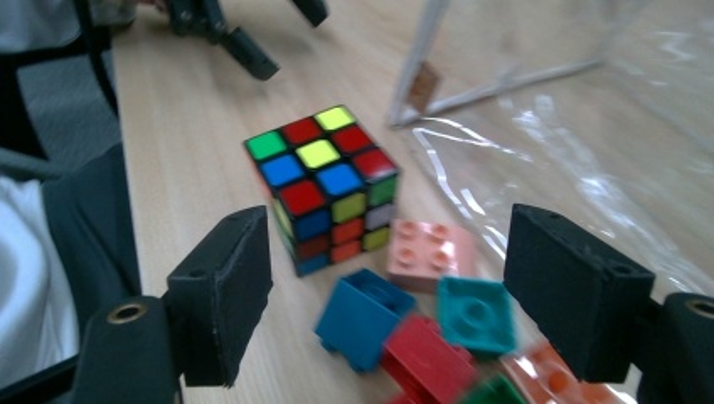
1. Where along the depth axis is the cube, counting from the camera?
A) 94 millimetres
B) 160 millimetres
B
2. Where along the depth axis is the teal brick @ [475, 312], counting from the camera?
A) 83 millimetres
B) 164 millimetres
C) 323 millimetres
D) 635 millimetres
B
3. Where along the depth axis is the blue brick @ [361, 317], counting from the camera?
A) 237 millimetres
B) 156 millimetres
B
4. Where along the depth axis is the pink brick @ [421, 249], counting from the camera?
A) 119 millimetres
B) 182 millimetres
C) 277 millimetres
B
5. Where along the depth axis is the red brick @ [426, 357], counting from the camera?
A) 140 millimetres
B) 225 millimetres
A
